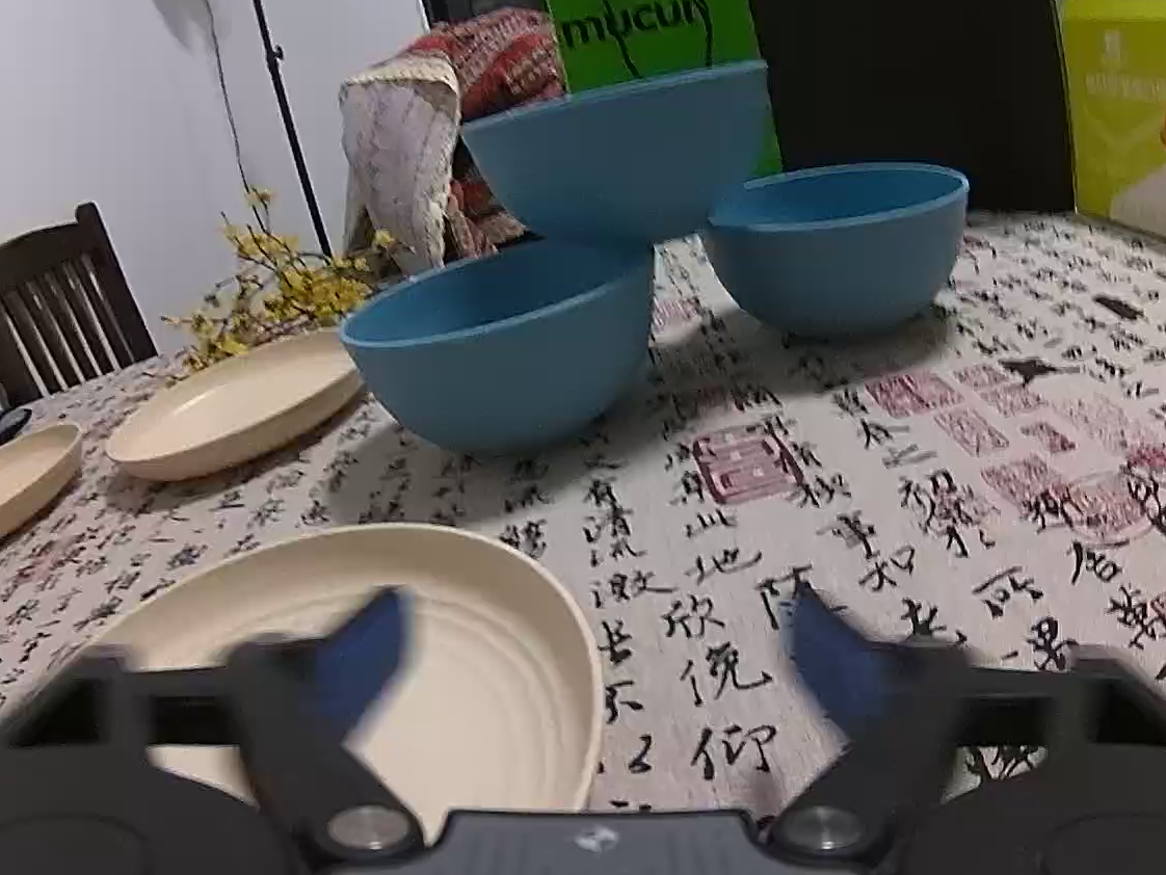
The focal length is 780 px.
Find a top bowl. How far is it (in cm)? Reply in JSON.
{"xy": [635, 163], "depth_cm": 31.0}
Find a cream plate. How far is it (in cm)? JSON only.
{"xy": [491, 716], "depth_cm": 20.8}
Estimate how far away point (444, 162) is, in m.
1.09
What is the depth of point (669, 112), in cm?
29.7
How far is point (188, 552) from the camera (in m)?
0.34
